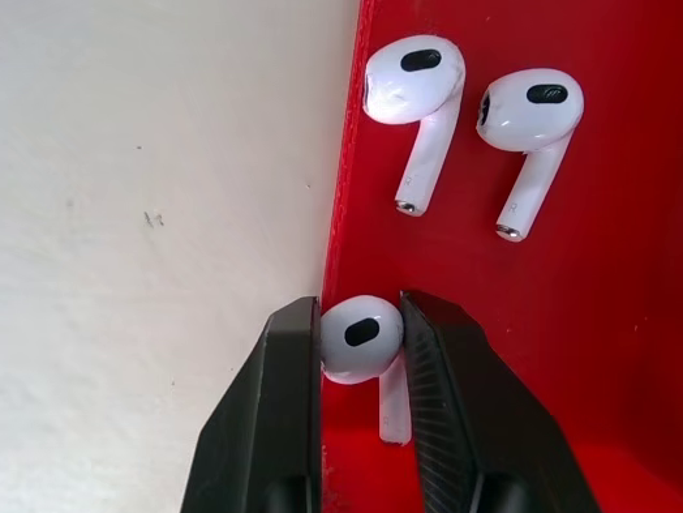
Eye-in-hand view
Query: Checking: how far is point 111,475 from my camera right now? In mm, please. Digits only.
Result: 117
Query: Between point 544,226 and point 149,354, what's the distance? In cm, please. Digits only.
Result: 9.4
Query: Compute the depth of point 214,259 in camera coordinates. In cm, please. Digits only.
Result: 11.5
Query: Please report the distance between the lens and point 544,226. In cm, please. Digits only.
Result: 11.6
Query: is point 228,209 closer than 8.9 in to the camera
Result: Yes
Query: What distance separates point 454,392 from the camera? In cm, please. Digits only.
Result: 6.7
